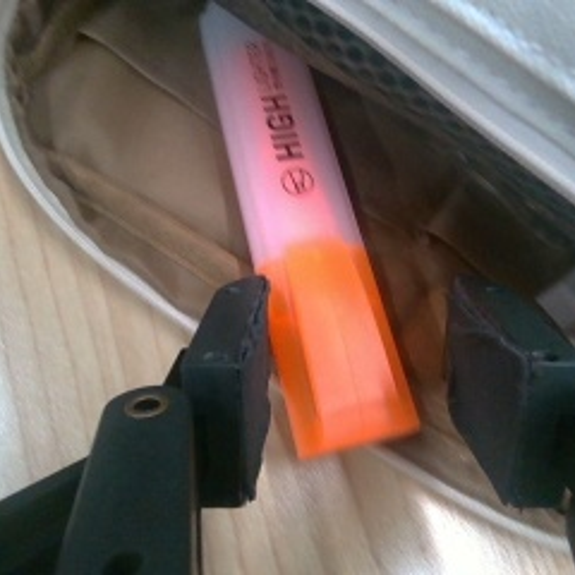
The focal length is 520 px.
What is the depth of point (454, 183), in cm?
13.5
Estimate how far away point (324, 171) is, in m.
0.102
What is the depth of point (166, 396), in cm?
6.8
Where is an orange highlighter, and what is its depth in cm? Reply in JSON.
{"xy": [350, 408], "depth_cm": 9.9}
